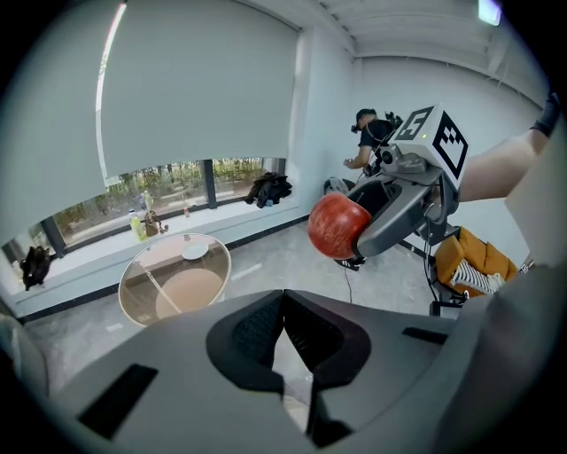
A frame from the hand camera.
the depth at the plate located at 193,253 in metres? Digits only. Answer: 0.670
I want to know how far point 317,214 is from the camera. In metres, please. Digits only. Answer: 0.134
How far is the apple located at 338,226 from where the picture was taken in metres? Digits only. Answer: 0.118
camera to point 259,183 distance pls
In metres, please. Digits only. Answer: 1.590
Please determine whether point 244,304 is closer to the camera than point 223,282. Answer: yes
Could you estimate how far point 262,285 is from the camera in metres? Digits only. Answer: 1.109
